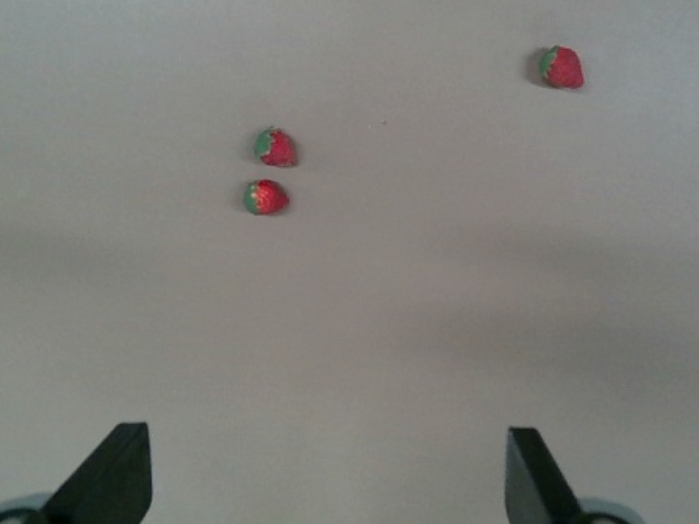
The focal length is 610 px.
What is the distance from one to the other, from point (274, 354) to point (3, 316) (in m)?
0.26

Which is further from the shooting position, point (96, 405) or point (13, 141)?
point (96, 405)

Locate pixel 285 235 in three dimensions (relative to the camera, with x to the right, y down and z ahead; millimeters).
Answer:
(-59, -25, 564)

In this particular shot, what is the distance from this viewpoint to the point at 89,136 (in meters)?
0.54

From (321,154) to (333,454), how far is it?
0.31 m

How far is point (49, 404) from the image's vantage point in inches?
24.76

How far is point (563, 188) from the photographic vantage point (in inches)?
21.24

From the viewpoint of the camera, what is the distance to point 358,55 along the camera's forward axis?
20.13 inches

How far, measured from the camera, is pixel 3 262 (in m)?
0.58

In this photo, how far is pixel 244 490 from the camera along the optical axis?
651mm

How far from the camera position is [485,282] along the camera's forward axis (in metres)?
0.57

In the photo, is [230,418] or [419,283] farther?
[230,418]

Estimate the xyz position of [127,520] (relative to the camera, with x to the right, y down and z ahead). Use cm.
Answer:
(-5.0, 5.9, 14.3)

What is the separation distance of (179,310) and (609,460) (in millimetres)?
459

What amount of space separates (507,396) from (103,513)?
0.53 m

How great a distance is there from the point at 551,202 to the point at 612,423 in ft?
0.79

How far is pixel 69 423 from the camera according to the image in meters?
0.64

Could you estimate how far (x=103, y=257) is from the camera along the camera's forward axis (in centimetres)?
57.8

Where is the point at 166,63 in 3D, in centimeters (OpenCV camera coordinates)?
(-15.9, -17.3, 52.1)

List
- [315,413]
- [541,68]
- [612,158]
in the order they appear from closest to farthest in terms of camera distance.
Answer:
[541,68] → [612,158] → [315,413]

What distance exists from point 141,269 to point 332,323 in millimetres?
187

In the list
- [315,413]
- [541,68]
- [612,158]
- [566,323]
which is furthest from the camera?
[315,413]
